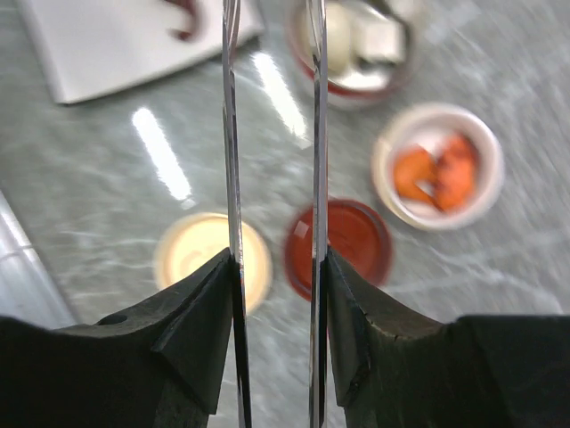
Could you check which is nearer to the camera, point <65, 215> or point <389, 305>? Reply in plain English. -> It looks like point <389, 305> is nearer.
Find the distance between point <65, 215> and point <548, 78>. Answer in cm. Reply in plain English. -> Straight line: 53.9 centimeters.
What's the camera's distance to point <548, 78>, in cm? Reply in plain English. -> The depth is 37.0 centimeters.
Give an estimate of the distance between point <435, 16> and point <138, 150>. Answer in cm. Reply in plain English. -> Straight line: 34.3 centimeters.
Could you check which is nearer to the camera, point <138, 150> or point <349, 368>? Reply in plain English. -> It looks like point <349, 368> is nearer.
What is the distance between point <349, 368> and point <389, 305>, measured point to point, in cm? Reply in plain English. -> That's roughly 1.8 centimeters.
